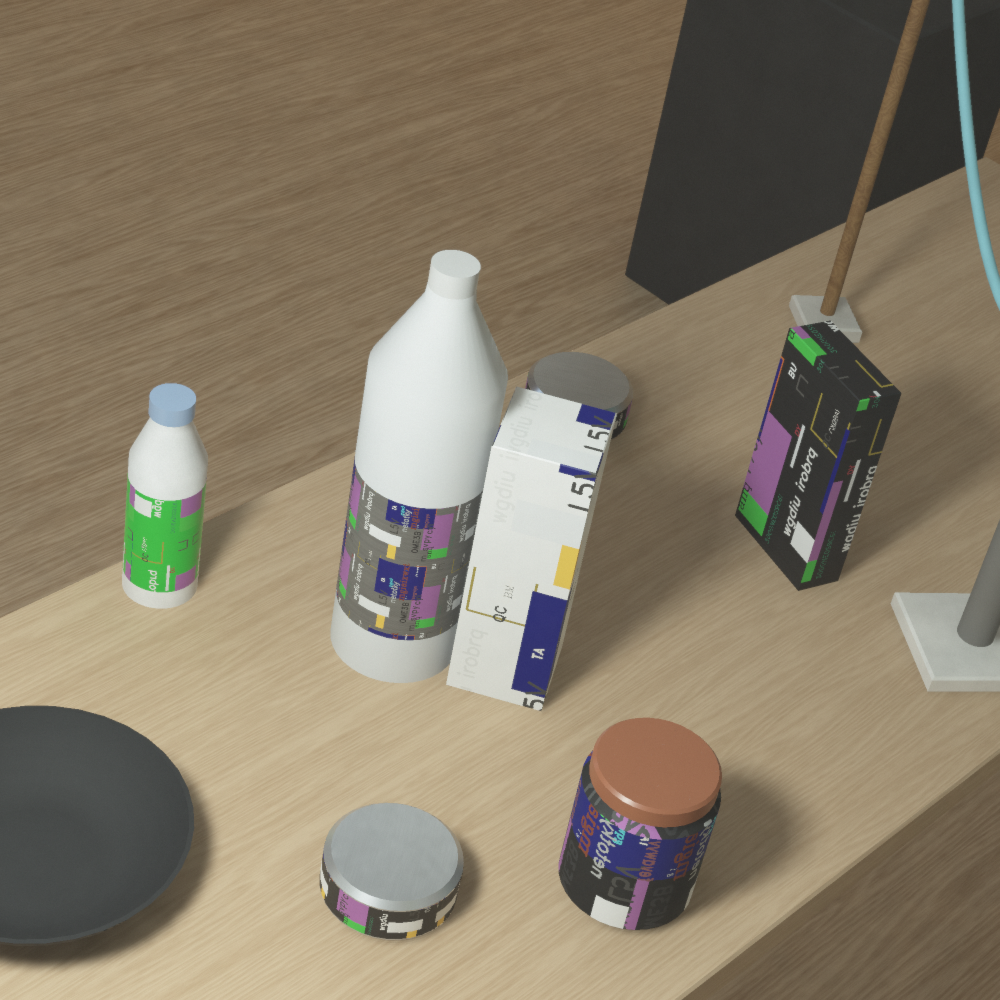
Relative to the camera, the can @ 391,871 sits at a depth of 4 ft.
The depth of pixel 470,536 is 5 ft.
In this image, the depth of the bottle @ 165,502 is roughly 5 ft.
The estimated depth of the box @ 816,453 from the camera is 5 ft.
The camera sees pixel 913,875 at a depth of 8 ft.
Comparing pixel 163,514 with pixel 530,371, the object at greater depth is pixel 530,371.
